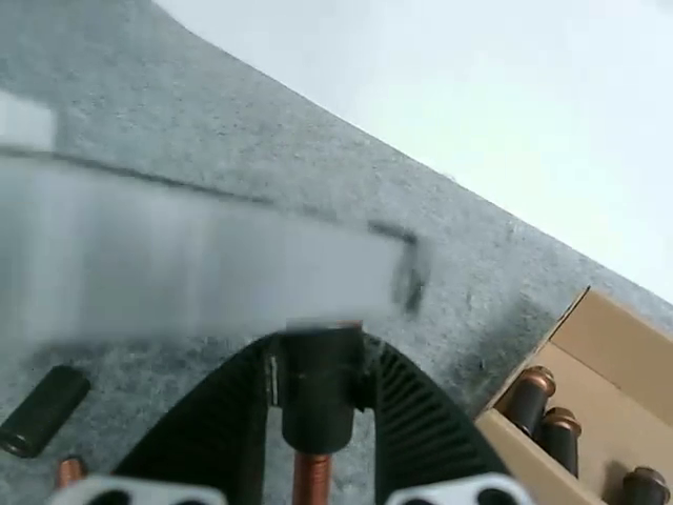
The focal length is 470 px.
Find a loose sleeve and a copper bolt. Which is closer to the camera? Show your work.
Loose sleeve: at (41, 411), depth: about 18.5 cm
Copper bolt: at (310, 475), depth: about 12.2 cm
Compare the depths: 12.2 < 18.5
Closer: copper bolt
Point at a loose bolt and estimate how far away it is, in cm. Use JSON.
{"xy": [68, 467], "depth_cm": 18.3}
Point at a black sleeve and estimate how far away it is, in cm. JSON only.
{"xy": [319, 396], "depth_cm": 11.5}
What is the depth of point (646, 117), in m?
0.375
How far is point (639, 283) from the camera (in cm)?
42.2
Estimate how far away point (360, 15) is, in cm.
47.5
